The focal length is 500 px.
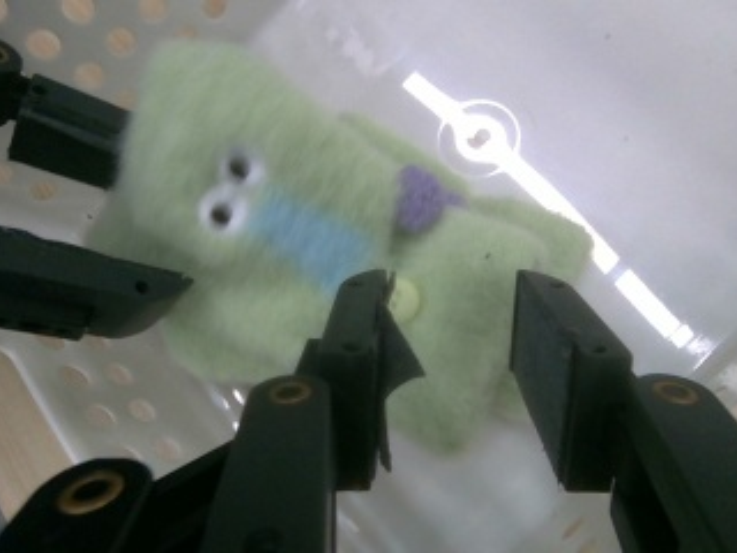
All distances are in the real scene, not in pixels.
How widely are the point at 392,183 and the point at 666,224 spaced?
0.086m

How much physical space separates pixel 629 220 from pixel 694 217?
18 millimetres

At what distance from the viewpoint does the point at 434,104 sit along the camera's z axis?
0.566 feet

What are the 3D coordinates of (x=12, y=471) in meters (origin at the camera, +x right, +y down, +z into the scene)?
(-0.082, 0.045, 0.121)

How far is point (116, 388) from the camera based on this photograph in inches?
6.40

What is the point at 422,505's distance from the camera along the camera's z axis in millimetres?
152

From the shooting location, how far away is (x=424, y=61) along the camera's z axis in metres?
0.176

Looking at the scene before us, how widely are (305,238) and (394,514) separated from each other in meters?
0.091

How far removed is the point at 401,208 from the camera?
0.125m

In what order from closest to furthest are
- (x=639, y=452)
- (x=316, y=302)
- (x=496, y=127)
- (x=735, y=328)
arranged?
(x=639, y=452) < (x=316, y=302) < (x=735, y=328) < (x=496, y=127)

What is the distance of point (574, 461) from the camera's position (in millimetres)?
73

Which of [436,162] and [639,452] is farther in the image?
[436,162]

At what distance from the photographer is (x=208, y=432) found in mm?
175

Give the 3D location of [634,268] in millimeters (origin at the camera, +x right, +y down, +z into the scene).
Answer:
(80, -2, 145)

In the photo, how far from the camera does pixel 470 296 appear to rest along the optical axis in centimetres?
11.1

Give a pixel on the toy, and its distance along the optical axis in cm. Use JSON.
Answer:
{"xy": [298, 243], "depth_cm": 12.5}

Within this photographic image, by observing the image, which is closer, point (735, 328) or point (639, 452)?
point (639, 452)

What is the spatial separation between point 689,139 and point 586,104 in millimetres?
33
